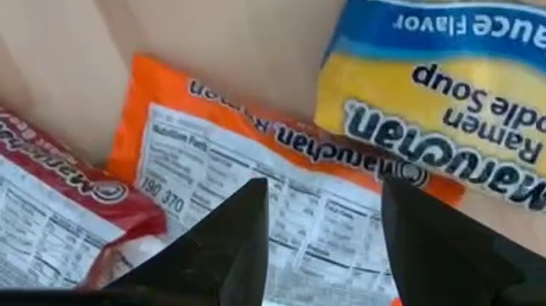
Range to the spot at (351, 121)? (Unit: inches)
6.5
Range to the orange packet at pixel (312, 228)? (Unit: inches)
7.0
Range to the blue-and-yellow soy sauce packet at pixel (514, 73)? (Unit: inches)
5.9
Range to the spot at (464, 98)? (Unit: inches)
6.1
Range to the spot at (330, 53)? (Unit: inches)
6.6
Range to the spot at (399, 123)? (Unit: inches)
6.4
